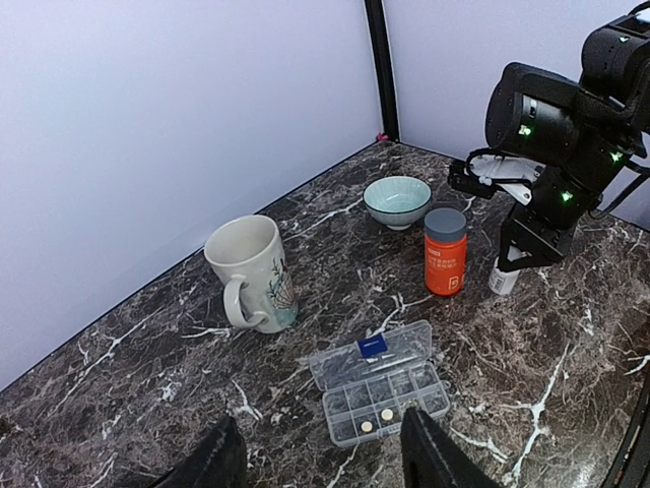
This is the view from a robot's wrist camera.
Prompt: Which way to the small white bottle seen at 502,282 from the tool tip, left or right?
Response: right

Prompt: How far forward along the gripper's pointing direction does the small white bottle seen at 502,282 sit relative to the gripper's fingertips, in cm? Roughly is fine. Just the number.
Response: 26

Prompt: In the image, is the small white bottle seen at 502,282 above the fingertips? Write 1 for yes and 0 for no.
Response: 1

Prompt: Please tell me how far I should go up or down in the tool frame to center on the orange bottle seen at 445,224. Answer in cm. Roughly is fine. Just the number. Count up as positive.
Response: -5

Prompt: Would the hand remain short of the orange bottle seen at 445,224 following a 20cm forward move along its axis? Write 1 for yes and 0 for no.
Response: 1

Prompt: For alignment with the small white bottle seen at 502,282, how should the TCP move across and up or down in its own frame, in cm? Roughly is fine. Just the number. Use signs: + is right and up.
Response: (22, -11)

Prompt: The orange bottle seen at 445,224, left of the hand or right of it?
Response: right

